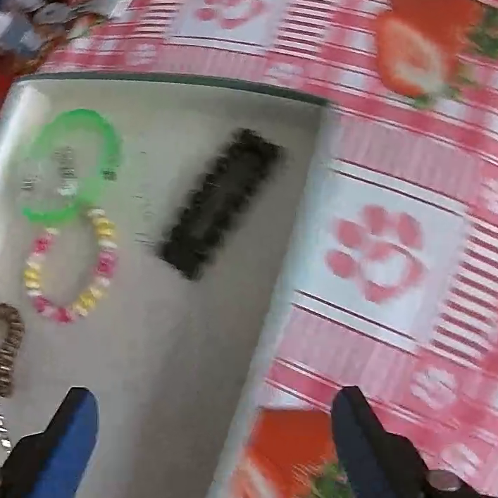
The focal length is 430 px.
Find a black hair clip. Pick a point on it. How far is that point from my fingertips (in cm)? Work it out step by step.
Where the fingertips would meet: at (216, 405), depth: about 12.9 cm
Black hair clip: at (237, 172), depth: about 21.0 cm
Ahead = object depth - fingertip depth = 21.0 - 12.9 = 8.1 cm
Right of the fingertips: about 1.1 cm
Down from the fingertips: about -9.3 cm
Distance = sqrt(ahead^2 + right^2 + down^2) = sqrt(8.1^2 + 1.1^2 + (-9.3)^2) = 12.4 cm
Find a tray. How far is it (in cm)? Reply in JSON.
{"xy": [171, 353], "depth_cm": 22.3}
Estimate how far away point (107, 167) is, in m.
0.245
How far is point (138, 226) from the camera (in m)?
0.236
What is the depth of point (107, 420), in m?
0.235
